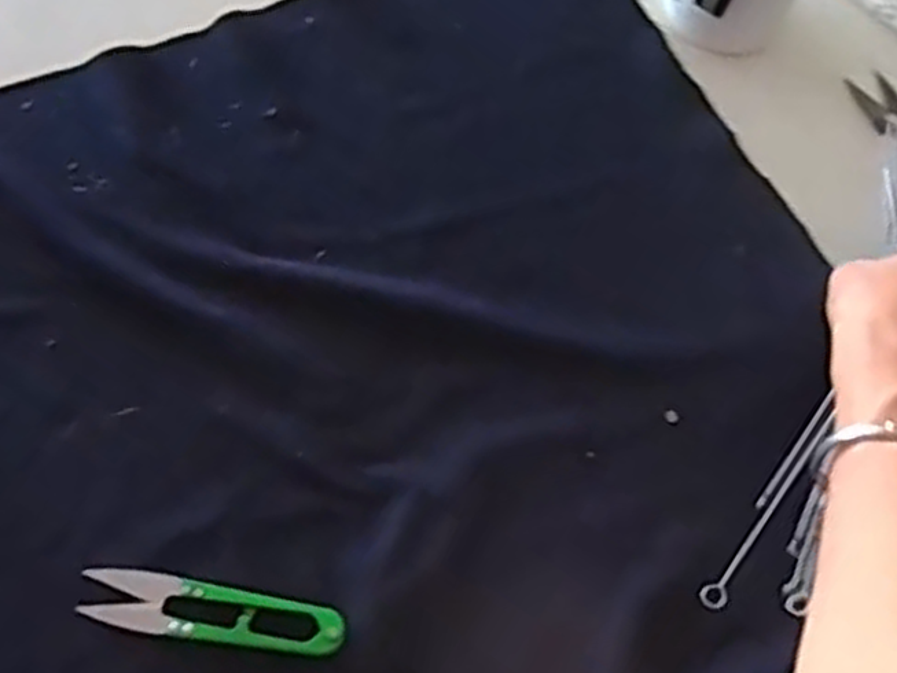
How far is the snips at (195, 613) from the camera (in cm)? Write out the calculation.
Opposite edges: (77, 605), (340, 648)
Actual size ≈ 12.4 cm
Size in pixels = √((340 - 77)² + (648 - 605)²) = 266 px
Focal length ≈ 1010 px
Distance = focal length · actual size / size in pixels = 1010 · 12.4 / 266 = 47.1 cm
